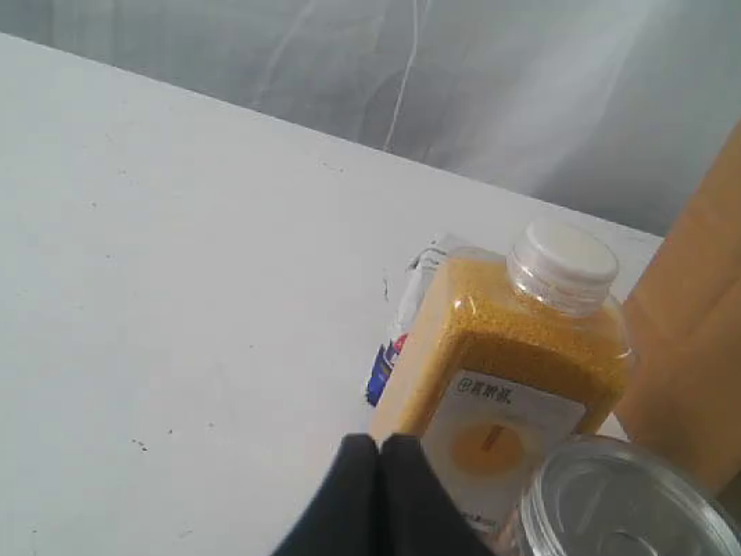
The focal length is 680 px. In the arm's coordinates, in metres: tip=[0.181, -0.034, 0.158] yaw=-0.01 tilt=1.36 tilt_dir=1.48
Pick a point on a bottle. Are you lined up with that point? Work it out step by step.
Bottle: pixel (511, 381)
Where the gripper would land if it went straight down: below the image
Error right in the image ~ 0.079 m
Error up in the image ~ 0.122 m
Image right, in the arm's axes = (cos(yaw), sin(yaw)) = (cos(-0.01), sin(-0.01)) = (1.000, -0.010)
Image up, in the arm's axes = (-sin(yaw), cos(yaw)) = (0.010, 1.000)
Move = error right * image right + error up * image up = 0.079 * (1.000, -0.010) + 0.122 * (0.010, 1.000) = (0.080, 0.121) m
Target = tip + move = (0.181, -0.034) + (0.080, 0.121) = (0.261, 0.087) m
Length of the move = sqrt(0.080**2 + 0.121**2) = 0.145 m
Lined up (within 0.02 m)? 0.145 >= 0.02, so no
